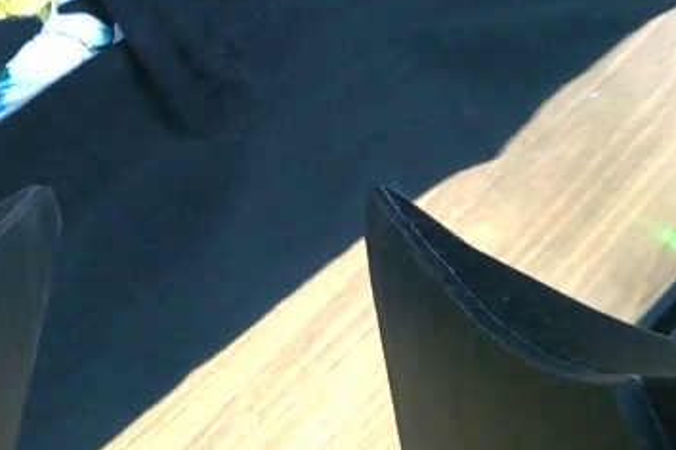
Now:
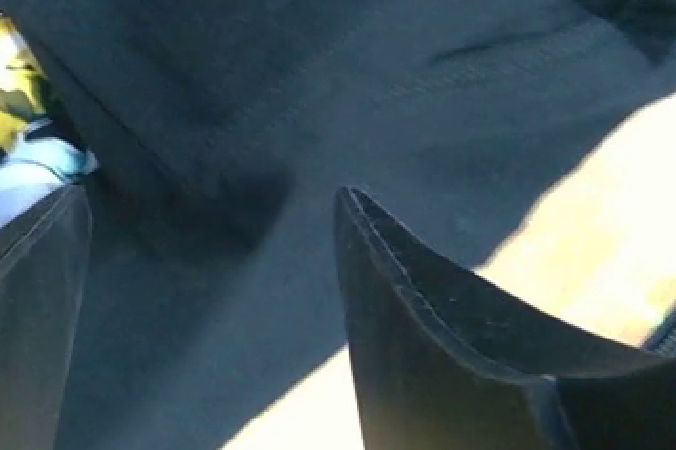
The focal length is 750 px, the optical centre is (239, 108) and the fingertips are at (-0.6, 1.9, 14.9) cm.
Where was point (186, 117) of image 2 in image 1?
out of view
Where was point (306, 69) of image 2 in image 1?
out of view
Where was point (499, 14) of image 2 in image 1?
out of view
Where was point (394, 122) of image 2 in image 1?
[388, 1]
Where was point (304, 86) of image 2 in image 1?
out of view
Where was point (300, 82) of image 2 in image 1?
out of view
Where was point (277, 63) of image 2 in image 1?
out of view
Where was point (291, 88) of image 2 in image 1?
out of view
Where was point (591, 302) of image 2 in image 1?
[617, 225]
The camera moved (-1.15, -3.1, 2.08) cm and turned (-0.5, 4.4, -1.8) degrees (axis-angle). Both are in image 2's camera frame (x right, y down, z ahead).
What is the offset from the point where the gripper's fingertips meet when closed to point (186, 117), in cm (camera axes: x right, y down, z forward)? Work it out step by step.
In image 1: out of view, so can't triangulate
Depth by eye ≈ 14.7 cm
Right of the camera = (x − centre x) × depth / focal length = (186 − 239) × 14.7 / 750 = -1.0 cm
Down from the camera = (y − centre y) × depth / focal length = (117 − 108) × 14.7 / 750 = 0.2 cm
From the fingertips = (right, down, depth) − fingertips = (-1.0, 0.2, 14.7) − (-0.6, 1.9, 14.9) = (-0.4, -1.7, -0.2) cm
Between the fingers? maybe
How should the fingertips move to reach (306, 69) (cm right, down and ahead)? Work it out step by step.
In image 1: out of view, so can't triangulate
Depth by eye ≈ 15.1 cm
Right of the camera = (x − centre x) × depth / focal length = (306 − 239) × 15.1 / 750 = 1.3 cm
Down from the camera = (y − centre y) × depth / focal length = (69 − 108) × 15.1 / 750 = -0.8 cm
From the fingertips = (right, down, depth) − fingertips = (1.3, -0.8, 15.1) − (-0.6, 1.9, 14.9) = (1.9, -2.7, 0.2) cm
Between the fingers? no
